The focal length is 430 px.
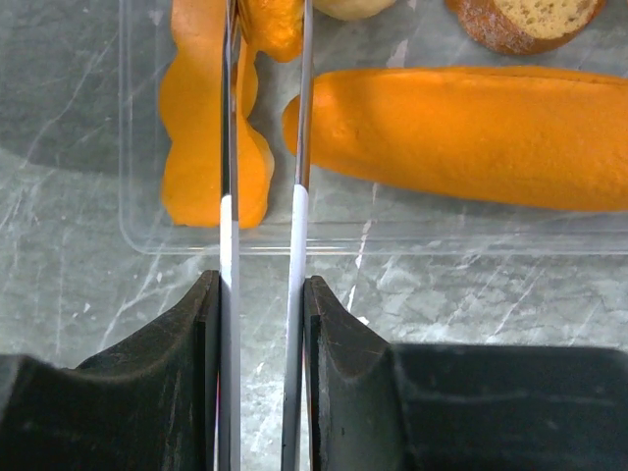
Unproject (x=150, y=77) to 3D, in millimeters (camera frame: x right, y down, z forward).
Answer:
(-119, -116, 302)

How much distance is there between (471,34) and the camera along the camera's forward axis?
0.832 ft

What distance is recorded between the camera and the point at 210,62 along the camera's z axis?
0.252m

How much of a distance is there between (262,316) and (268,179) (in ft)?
0.301

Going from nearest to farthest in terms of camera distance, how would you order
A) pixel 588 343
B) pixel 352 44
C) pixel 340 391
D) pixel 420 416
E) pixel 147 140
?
pixel 420 416, pixel 340 391, pixel 588 343, pixel 352 44, pixel 147 140

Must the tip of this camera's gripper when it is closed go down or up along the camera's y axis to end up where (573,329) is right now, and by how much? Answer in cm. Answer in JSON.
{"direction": "down", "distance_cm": 3.4}

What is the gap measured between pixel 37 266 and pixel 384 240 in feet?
0.881

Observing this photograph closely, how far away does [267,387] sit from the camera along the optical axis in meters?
0.281

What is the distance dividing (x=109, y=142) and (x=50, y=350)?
0.553ft

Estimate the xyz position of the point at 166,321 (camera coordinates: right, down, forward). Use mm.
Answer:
(-35, 21, 100)

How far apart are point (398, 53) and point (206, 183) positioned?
0.143m

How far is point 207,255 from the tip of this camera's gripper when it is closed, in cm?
15.4

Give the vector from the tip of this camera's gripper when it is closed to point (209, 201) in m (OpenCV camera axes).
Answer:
(-0.049, -0.039, 0.111)

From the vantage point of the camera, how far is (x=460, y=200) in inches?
10.16

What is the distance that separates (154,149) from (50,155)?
94mm

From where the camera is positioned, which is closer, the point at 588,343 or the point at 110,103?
the point at 588,343

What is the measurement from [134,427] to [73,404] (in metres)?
0.019

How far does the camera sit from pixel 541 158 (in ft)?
0.650

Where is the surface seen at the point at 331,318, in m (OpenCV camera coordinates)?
(0.004, 0.020, 0.102)

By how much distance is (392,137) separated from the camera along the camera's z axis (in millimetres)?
213

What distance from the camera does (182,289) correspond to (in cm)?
29.5

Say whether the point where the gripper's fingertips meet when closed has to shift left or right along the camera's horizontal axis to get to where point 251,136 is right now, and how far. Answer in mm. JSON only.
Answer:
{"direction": "left", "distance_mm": 22}

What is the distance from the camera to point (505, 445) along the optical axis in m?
0.030

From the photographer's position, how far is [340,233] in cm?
27.3

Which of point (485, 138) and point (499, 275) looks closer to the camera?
point (485, 138)

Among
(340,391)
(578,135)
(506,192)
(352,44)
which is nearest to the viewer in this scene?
(340,391)

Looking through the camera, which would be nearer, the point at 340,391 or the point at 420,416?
the point at 420,416
